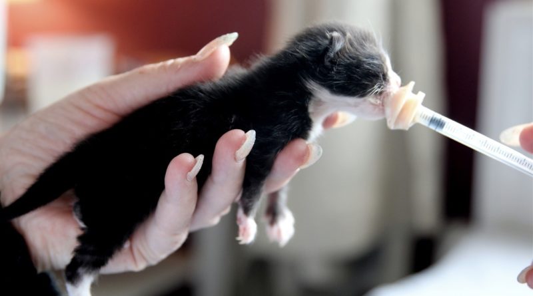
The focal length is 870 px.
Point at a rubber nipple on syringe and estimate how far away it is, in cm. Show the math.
Pixel: (403, 107)
Edge pixels: (392, 129), (414, 82)
Size in pixels = sqrt((414 - 392)^2 + (129 - 82)^2) = 52 px
Actual size ≈ 1.9 cm
Depth = focal length * actual size / size in pixels = 870 * 1.9 / 52 = 31.8 cm
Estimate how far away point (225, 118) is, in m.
0.324
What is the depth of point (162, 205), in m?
0.333
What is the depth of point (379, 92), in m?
0.323
